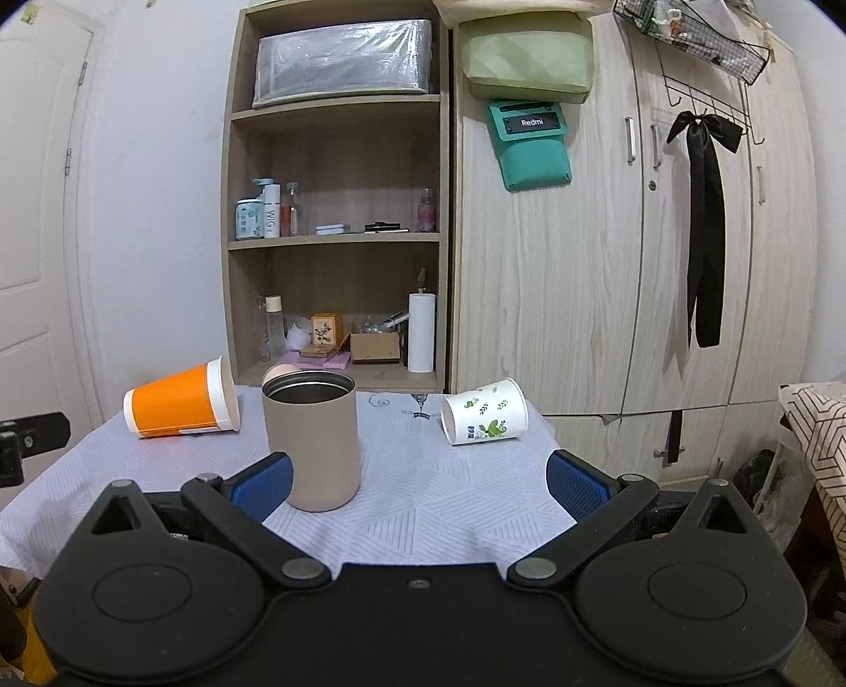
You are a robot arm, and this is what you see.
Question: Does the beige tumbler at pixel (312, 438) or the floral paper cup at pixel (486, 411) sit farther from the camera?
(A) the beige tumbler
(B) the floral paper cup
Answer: (B) the floral paper cup

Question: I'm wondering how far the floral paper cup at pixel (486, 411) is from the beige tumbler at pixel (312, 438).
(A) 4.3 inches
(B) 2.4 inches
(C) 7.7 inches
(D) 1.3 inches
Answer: (C) 7.7 inches

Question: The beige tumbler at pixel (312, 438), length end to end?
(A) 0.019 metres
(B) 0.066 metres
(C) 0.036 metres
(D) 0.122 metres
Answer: (D) 0.122 metres

